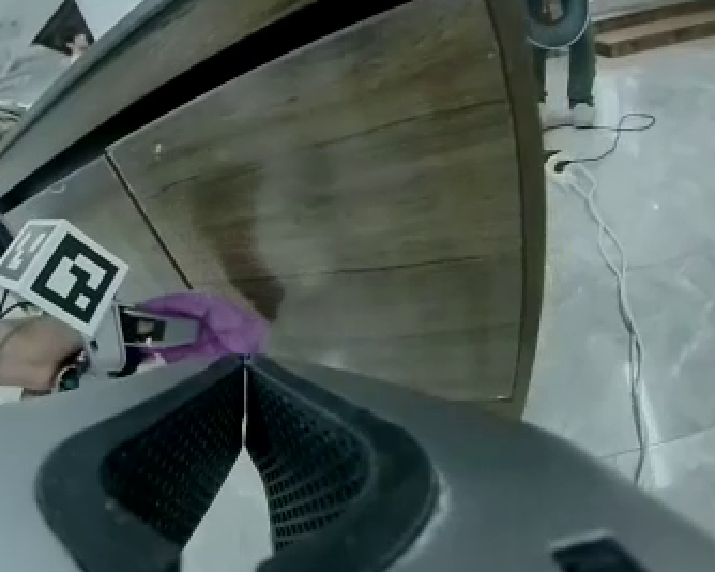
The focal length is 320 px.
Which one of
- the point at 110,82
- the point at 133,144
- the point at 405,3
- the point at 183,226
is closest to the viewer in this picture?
the point at 405,3

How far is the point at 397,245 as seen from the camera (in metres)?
0.29

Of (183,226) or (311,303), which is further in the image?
(311,303)

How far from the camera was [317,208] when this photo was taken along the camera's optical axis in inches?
10.79

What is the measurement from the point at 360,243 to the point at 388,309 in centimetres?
8.6

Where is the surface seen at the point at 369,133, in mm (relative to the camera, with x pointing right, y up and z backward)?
(13, 108, -225)

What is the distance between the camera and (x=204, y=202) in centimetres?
28.3

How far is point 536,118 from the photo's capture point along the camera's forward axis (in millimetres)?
207

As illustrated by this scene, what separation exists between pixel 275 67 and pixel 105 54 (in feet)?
0.53

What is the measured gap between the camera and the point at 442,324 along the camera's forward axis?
35.4 centimetres

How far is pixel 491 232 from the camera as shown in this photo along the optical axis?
0.897ft

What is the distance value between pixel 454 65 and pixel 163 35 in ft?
0.71

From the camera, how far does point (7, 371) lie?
6.06 inches

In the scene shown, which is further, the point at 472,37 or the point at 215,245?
the point at 215,245

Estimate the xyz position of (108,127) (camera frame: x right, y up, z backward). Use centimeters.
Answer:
(-23.8, 14.9, -22.8)

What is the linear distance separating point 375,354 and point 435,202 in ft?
0.68

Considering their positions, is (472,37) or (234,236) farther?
(234,236)

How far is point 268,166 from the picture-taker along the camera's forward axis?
9.80 inches

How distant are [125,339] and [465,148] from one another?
301 millimetres

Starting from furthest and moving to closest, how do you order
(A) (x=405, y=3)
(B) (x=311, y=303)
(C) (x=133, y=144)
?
(B) (x=311, y=303)
(C) (x=133, y=144)
(A) (x=405, y=3)

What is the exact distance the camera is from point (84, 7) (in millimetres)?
1838

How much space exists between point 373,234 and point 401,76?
0.434 feet

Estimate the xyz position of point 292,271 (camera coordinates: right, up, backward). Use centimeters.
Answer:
(-6.5, 1.4, -33.0)
